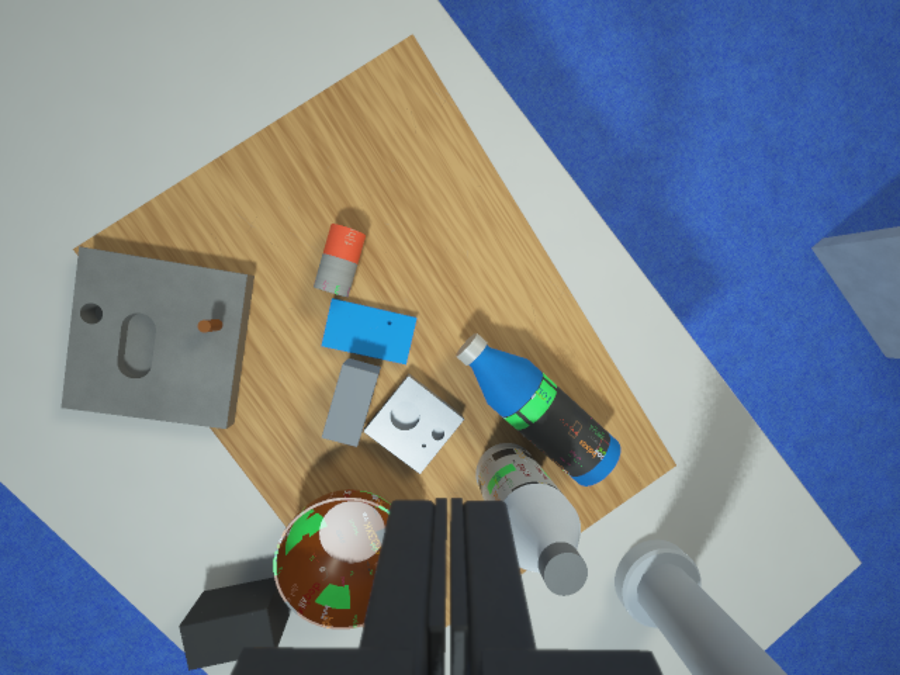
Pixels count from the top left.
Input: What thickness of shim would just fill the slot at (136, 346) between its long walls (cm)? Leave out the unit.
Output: 3
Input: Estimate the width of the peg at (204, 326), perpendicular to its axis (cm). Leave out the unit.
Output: 1
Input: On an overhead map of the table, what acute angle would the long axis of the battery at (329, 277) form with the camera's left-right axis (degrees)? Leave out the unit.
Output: 73
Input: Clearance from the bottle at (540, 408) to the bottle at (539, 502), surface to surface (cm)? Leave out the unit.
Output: 1
